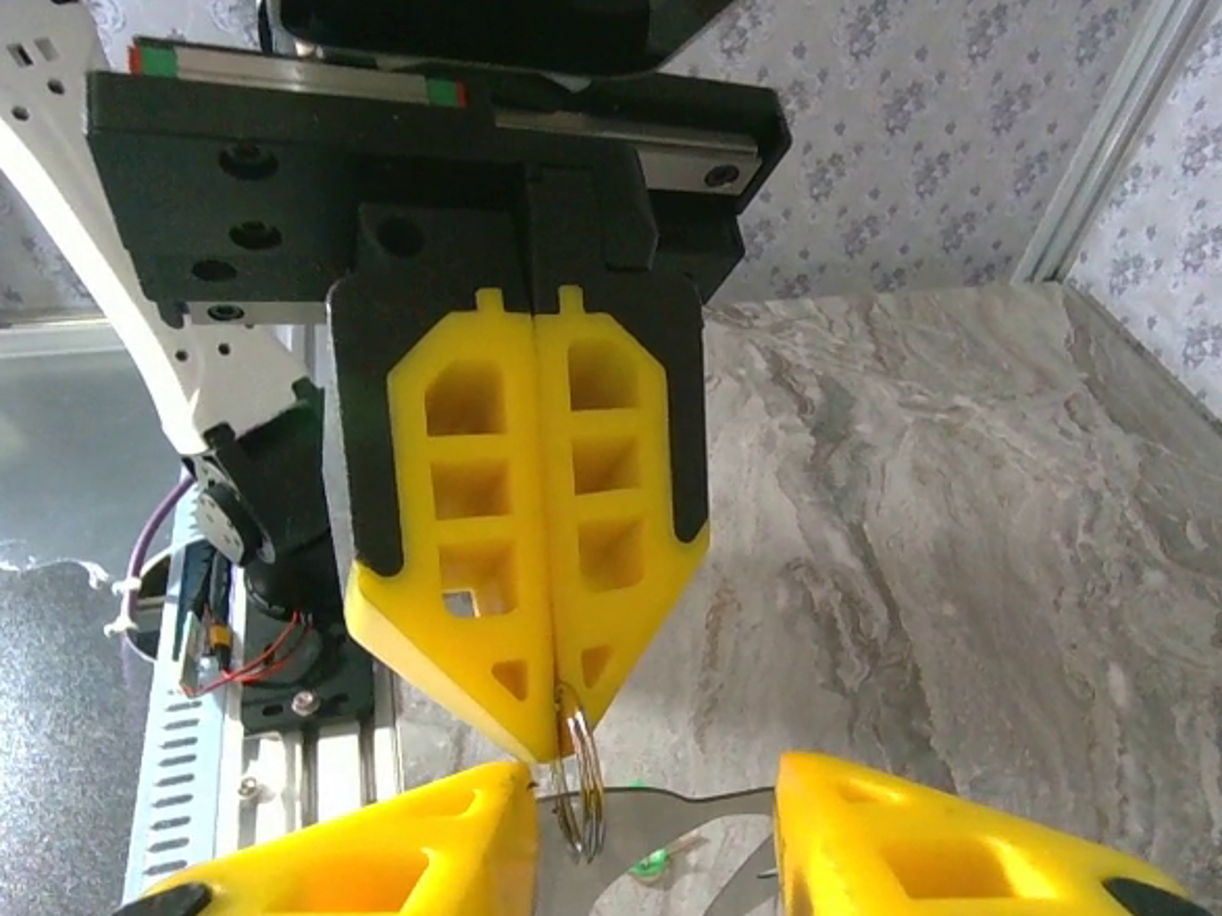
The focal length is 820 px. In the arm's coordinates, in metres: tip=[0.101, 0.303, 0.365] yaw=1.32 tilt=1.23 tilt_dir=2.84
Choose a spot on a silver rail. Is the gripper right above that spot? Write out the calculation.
Silver rail: at (354, 80)
Going straight down, the gripper lands: below the picture
Gap right in the picture ≈ -0.045 m
Gap up in the picture ≈ 0.073 m
Picture right, in the arm's axes = (cos(yaw), sin(yaw)) = (cos(1.32), sin(1.32)) = (0.248, 0.969)
Picture up, in the arm's axes = (-sin(yaw), cos(yaw)) = (-0.969, 0.248)
Move = gap right · picture right + gap up · picture up = -0.045 · (0.248, 0.969) + 0.073 · (-0.969, 0.248) = (-0.082, -0.026) m
New position = tip + move = (0.101, 0.303) + (-0.082, -0.026) = (0.019, 0.277) m
Length of the move = √((-0.082)² + (-0.026)²) = 0.086 m
Lined up (within 0.02 m)? 0.086 ≥ 0.02, so no
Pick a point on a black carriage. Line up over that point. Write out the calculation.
Black carriage: at (248, 217)
Going straight down, the gripper lands: below the picture
Gap right in the picture ≈ -0.059 m
Gap up in the picture ≈ 0.063 m
Picture right, in the arm's axes = (cos(yaw), sin(yaw)) = (cos(1.32), sin(1.32)) = (0.248, 0.969)
Picture up, in the arm's axes = (-sin(yaw), cos(yaw)) = (-0.969, 0.248)
Move = gap right · picture right + gap up · picture up = -0.059 · (0.248, 0.969) + 0.063 · (-0.969, 0.248) = (-0.076, -0.042) m
New position = tip + move = (0.101, 0.303) + (-0.076, -0.042) = (0.025, 0.261) m
Length of the move = √((-0.076)² + (-0.042)²) = 0.087 m
Lined up already (within 0.02 m)? 0.087 ≥ 0.02, so no
